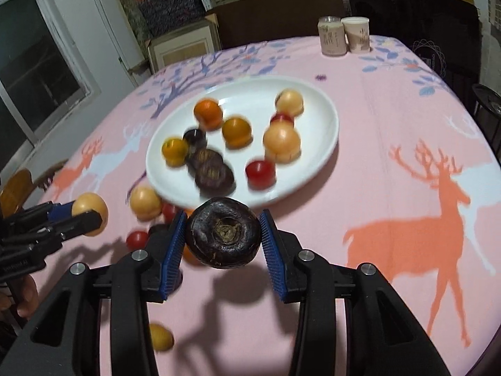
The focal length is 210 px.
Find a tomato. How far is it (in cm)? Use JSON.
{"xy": [260, 170], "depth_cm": 20.6}
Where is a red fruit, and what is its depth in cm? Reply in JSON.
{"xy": [279, 117], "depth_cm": 25.5}
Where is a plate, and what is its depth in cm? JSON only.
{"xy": [246, 96], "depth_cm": 35.5}
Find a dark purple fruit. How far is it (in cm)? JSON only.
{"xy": [223, 232], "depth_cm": 10.9}
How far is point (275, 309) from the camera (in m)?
0.136
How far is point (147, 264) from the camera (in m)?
0.072
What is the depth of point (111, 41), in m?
1.277
